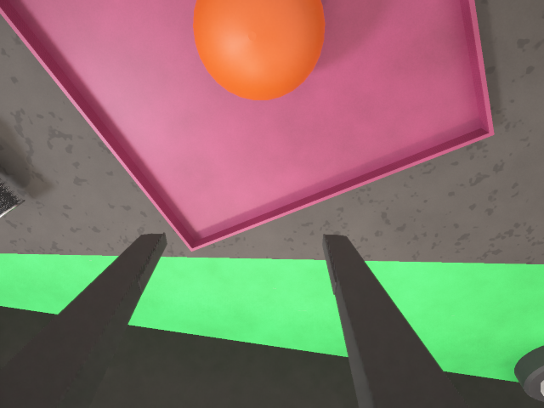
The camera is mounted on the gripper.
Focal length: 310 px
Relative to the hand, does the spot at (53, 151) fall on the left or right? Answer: Left
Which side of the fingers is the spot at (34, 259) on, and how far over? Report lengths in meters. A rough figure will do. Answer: 0.23 m left
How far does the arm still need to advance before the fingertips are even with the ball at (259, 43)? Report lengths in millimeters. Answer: About 59 mm
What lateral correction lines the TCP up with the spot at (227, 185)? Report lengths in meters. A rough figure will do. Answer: 0.03 m left
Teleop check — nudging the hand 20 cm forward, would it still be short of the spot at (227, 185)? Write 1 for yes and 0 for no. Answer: 0
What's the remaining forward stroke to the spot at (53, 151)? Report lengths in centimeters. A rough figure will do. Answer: About 14 cm
